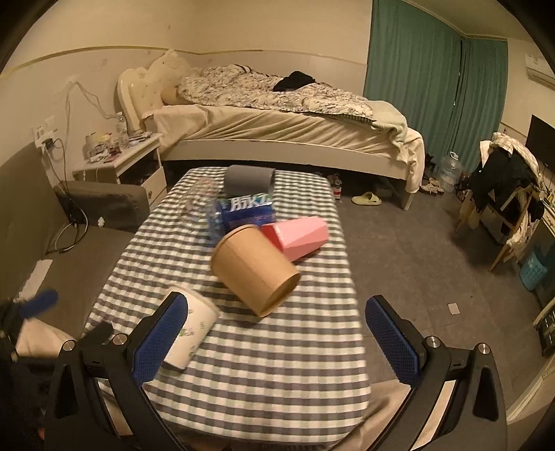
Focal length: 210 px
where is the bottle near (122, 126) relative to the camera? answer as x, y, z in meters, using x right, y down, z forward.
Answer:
[-0.801, -0.551, 0.783]
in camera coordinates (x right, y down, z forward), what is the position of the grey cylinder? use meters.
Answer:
[-0.072, -0.105, 0.421]
